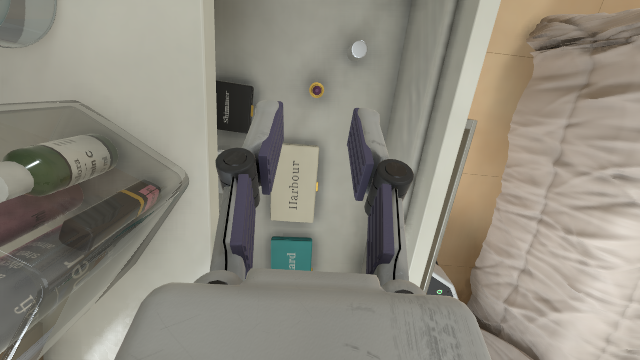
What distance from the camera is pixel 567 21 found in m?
0.782

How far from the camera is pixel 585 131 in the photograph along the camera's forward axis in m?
0.706

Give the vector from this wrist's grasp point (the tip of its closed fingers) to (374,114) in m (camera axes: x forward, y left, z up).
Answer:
(-0.003, -0.029, 0.012)

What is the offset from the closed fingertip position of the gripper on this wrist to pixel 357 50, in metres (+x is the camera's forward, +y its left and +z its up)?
(0.195, -0.049, 0.141)

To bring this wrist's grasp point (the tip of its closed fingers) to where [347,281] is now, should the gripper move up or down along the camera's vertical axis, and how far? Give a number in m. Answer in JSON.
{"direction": "down", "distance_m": 0.045}

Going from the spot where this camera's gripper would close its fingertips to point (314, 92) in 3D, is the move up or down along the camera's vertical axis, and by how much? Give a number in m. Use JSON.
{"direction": "up", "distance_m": 0.088}

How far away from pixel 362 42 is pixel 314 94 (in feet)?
0.284

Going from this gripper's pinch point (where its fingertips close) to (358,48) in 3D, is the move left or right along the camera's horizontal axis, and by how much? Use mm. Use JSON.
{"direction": "right", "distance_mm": 50}

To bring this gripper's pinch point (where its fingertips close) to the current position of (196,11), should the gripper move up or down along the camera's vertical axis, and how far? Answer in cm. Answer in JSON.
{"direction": "up", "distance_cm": 10.2}

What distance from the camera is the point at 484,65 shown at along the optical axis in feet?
3.120

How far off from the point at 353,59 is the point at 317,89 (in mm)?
77

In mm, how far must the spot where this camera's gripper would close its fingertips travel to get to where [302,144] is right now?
276

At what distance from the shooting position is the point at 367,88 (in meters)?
0.387

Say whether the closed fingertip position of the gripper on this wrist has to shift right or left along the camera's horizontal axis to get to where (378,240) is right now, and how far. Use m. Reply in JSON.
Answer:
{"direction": "right", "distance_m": 0.021}

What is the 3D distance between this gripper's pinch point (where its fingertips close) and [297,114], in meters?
0.276

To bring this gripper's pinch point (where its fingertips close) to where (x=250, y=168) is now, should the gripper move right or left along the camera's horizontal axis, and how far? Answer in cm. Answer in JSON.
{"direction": "left", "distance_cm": 2.4}

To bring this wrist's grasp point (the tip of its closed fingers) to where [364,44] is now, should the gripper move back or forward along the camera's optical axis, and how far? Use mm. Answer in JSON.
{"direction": "forward", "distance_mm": 192}

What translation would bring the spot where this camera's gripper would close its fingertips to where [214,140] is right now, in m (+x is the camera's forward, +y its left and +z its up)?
(0.105, 0.094, 0.015)

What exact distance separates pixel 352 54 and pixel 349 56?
0.089 ft

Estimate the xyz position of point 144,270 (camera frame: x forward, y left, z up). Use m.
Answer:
(0.265, 0.176, -0.091)
